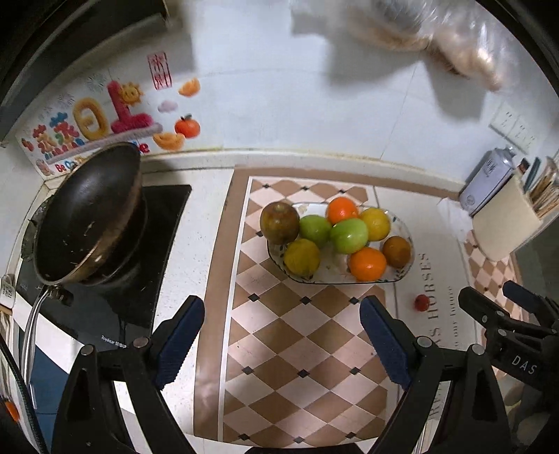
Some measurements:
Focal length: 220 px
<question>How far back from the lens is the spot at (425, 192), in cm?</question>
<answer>About 46.9 centimeters.</answer>
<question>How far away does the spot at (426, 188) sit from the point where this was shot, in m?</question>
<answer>About 0.477 meters.</answer>
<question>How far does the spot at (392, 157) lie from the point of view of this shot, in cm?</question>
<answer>About 43.5 centimeters.</answer>
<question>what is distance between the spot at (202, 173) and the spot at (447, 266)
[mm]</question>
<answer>About 602 millimeters.</answer>
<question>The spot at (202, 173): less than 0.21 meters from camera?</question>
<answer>Nope.</answer>
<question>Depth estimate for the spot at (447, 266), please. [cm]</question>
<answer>About 36.3 centimeters.</answer>
